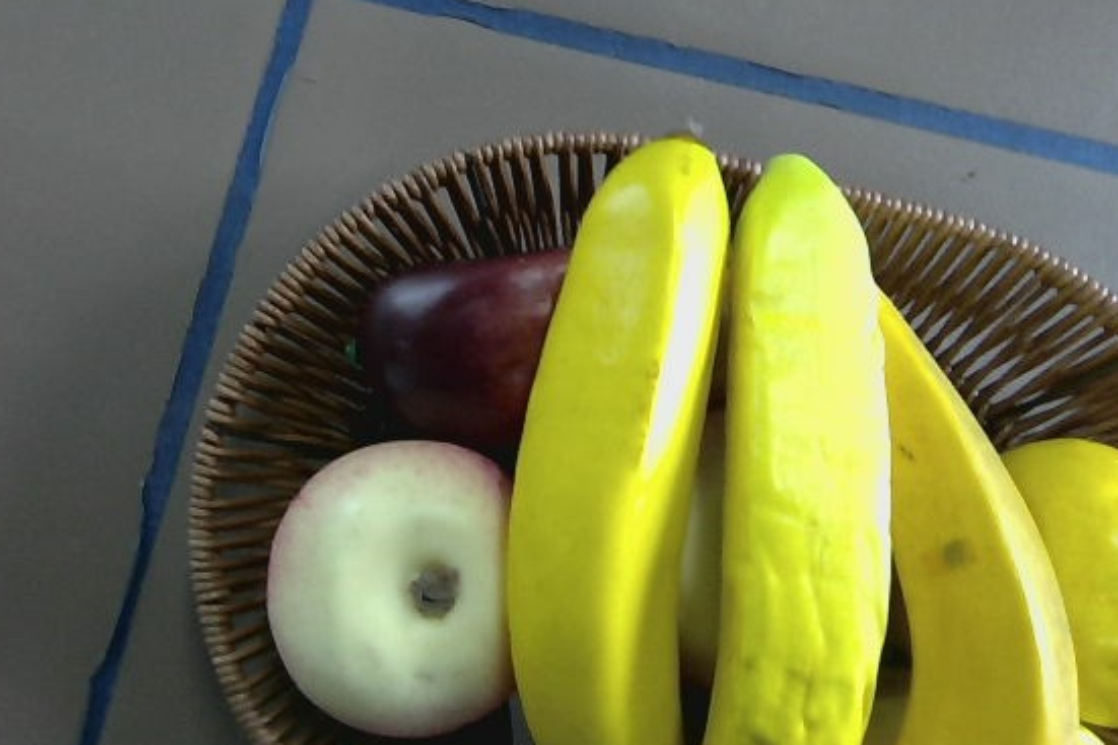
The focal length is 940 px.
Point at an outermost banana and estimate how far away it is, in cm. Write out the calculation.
Position in the image: (619, 392)
Opposite edges: (516, 467), (690, 482)
Span in the image = sqrt((690 - 516)^2 + (482 - 467)^2) = 175 px
Physical span: about 4.2 cm
Depth = focal length * physical span / span in the image = 940 * 4.2 / 175 = 22.6 cm
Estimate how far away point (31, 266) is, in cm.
33.2
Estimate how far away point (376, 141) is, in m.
0.331
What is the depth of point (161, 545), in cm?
32.3
